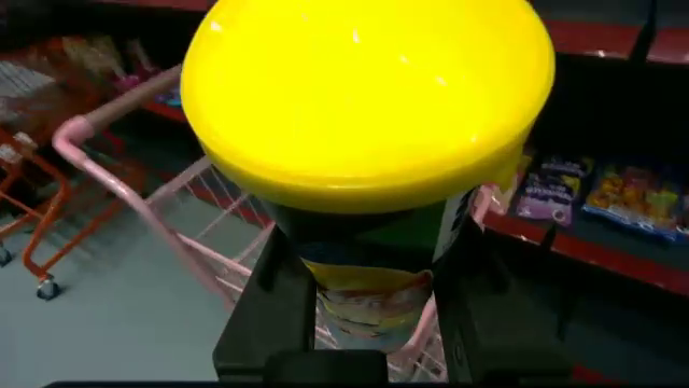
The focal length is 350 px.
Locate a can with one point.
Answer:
[366, 97]

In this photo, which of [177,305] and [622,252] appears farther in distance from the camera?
[177,305]

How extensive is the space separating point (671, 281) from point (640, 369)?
387 millimetres

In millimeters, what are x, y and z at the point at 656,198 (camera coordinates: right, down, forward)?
(653, -7, 734)

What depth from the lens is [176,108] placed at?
3.886 feet

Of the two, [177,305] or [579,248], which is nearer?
[579,248]

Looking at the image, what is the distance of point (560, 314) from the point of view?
3.270 feet

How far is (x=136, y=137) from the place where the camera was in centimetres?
183.0

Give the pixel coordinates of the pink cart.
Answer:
(116,106)

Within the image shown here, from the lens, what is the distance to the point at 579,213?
774mm

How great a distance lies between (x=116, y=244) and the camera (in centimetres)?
151.8

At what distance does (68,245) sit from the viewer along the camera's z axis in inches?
59.57

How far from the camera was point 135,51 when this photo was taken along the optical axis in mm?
1423

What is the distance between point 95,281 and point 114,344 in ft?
1.024

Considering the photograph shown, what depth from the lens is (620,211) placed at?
0.728m

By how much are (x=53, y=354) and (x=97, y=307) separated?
0.191 metres

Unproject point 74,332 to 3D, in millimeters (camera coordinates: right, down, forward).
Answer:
(-1018, 489, 1303)

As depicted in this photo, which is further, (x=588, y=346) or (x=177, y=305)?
(x=177, y=305)

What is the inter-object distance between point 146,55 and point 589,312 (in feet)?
6.040
